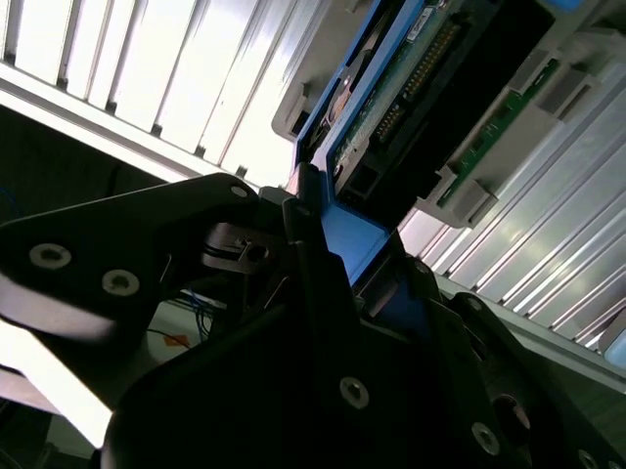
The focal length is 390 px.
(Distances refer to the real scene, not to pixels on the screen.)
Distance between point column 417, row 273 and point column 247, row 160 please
About 253 millimeters

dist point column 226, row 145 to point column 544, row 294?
About 369 millimeters

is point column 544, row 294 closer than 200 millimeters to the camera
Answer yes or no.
No

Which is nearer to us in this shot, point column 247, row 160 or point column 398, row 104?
Point column 398, row 104

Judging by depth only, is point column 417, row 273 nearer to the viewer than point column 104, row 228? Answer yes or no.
No

